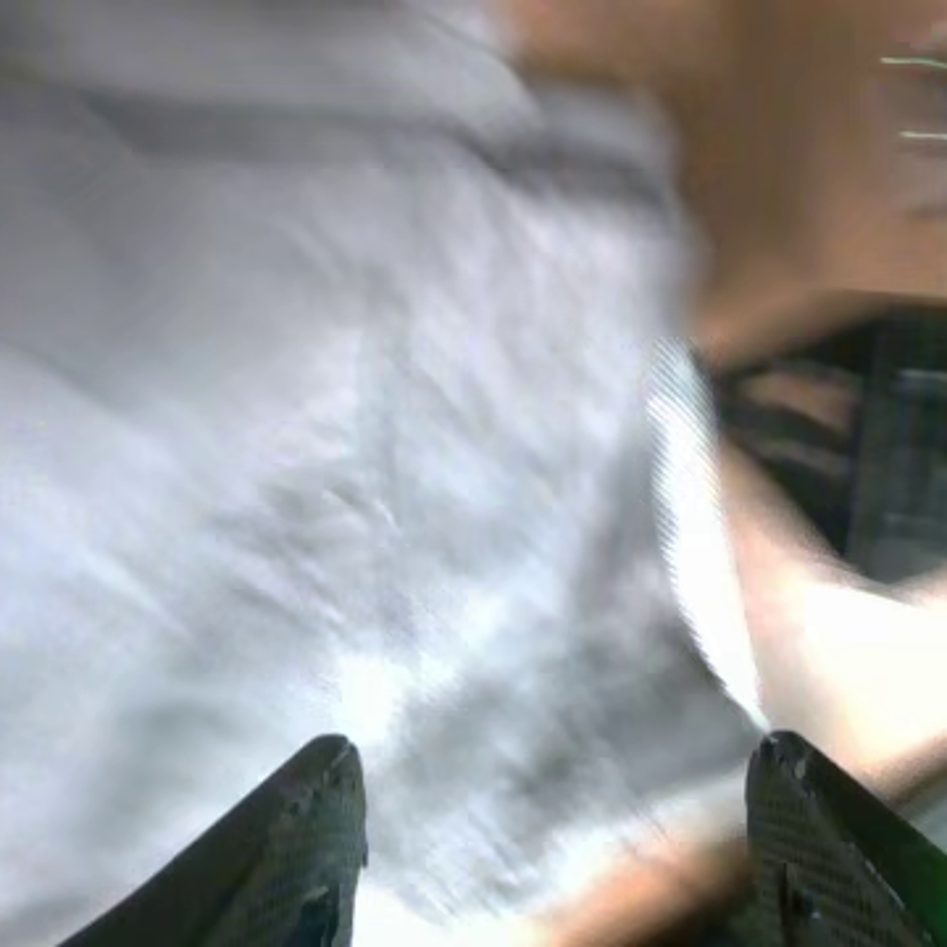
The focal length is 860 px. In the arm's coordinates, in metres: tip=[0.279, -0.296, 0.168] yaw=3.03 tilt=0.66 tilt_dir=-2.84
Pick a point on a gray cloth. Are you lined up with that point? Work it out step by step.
Gray cloth: at (203, 393)
Going straight down, the gripper lands at: (186, 487)
Gap right in the image ≈ 0.006 m
Gap up in the image ≈ 0.026 m
Image right, in the arm's axes = (cos(yaw), sin(yaw)) = (cos(3.03), sin(3.03)) = (-0.994, 0.111)
Image up, in the arm's axes = (-sin(yaw), cos(yaw)) = (-0.111, -0.994)
Move = gap right × image right + gap up × image up = 0.006 × (-0.994, 0.111) + 0.026 × (-0.111, -0.994) = (-0.009, -0.025) m
New position = tip + move = (0.279, -0.296) + (-0.009, -0.025) = (0.270, -0.321) m
Length of the move = √((-0.009)² + (-0.025)²) = 0.027 m
Lined up (within 0.02 m)? 0.027 ≥ 0.02, so no
